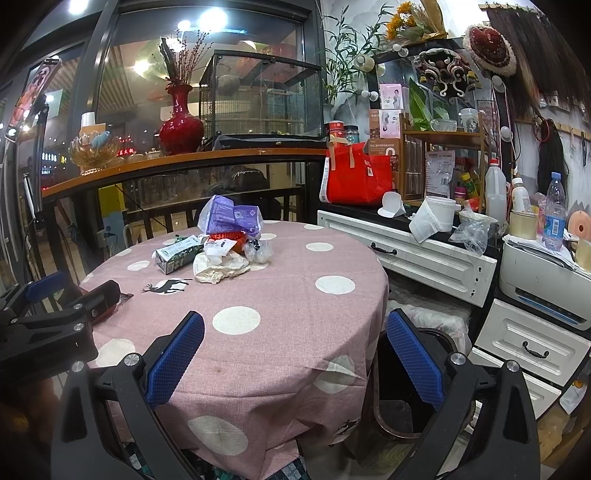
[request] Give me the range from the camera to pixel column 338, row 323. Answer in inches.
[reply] About 11.8 inches from the camera.
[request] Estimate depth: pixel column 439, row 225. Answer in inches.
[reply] Somewhere near 22.5 inches.
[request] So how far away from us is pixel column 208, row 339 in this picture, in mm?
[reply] 267 millimetres from the camera.
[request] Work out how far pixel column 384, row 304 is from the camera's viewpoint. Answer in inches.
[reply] 14.6 inches or so.
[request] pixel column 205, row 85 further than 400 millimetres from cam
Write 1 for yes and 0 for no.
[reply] 1
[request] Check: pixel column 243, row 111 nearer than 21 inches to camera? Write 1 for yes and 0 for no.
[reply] 0
